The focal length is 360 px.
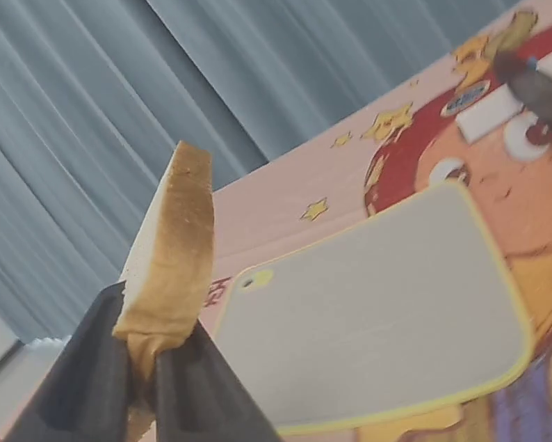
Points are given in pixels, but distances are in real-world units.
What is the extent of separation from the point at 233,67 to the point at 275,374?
965 mm

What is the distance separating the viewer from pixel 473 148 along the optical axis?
342mm

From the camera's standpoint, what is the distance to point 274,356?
11.86 inches

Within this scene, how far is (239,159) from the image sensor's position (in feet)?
3.941

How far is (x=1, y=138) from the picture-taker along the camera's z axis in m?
1.433

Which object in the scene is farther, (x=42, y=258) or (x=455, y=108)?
(x=42, y=258)

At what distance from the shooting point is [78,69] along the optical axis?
1.131 metres

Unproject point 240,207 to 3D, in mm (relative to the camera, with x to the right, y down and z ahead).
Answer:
(-56, -22, 599)

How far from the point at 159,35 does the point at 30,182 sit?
3.699 feet

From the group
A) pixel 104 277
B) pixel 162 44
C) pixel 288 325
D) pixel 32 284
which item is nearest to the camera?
pixel 288 325

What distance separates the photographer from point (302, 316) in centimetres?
32.3

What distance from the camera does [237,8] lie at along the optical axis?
3.014ft

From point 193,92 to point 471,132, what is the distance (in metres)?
0.933

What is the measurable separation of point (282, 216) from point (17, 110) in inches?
59.42

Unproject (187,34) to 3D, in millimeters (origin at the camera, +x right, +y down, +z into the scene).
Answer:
(-248, -560, 979)

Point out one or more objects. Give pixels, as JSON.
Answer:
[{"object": "slice", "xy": [176, 239]}]

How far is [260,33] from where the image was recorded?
37.78 inches

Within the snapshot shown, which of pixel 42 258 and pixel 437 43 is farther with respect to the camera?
pixel 42 258
